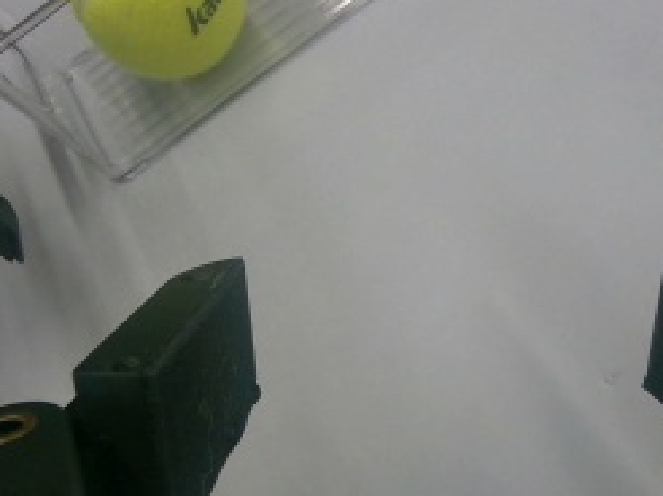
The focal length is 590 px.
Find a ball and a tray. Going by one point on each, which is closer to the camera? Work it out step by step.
Ball: pixel (165, 20), depth ≈ 21.9 cm
Tray: pixel (249, 66), depth ≈ 26.0 cm
Comparison: 21.9 < 26.0
Closer: ball
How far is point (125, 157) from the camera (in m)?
0.26
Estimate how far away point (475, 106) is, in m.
0.22
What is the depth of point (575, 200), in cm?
19.3
